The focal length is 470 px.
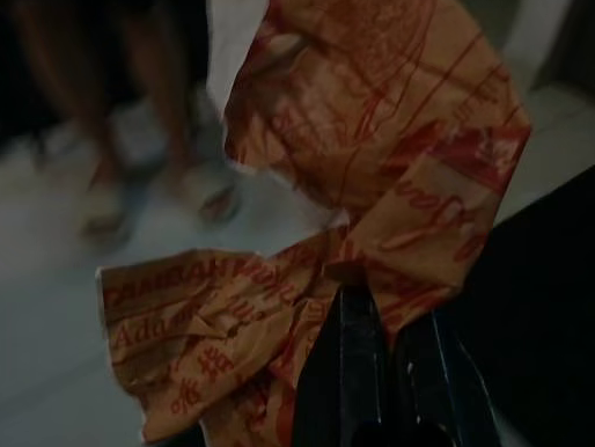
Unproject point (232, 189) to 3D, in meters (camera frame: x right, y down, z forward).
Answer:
(-0.146, -0.077, 1.074)

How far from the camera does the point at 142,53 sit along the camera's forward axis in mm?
908

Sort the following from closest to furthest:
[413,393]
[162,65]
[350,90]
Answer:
[413,393], [350,90], [162,65]

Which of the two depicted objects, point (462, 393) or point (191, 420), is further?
point (191, 420)

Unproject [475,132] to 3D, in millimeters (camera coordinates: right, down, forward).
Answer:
(33, -17, 84)

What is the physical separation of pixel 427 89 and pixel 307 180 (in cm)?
3.1

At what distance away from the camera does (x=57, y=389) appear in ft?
2.75

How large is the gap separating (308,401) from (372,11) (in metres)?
0.08

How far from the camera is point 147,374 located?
122 mm

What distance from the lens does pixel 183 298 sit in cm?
12.7

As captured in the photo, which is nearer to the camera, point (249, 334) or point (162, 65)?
point (249, 334)

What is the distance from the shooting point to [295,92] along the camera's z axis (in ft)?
0.35

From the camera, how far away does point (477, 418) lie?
6.7 centimetres

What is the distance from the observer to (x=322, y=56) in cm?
10.4

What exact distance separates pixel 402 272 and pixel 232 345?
52 mm

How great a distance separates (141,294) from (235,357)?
3.1cm

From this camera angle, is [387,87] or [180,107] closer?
[387,87]

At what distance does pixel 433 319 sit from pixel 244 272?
60mm

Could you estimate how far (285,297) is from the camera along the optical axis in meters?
0.12

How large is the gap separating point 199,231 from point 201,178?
114 mm

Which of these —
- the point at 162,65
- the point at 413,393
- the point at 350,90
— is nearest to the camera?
the point at 413,393

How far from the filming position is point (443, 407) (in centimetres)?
6.7

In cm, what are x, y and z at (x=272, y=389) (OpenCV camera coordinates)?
(-0.6, 3.8, 11.0)
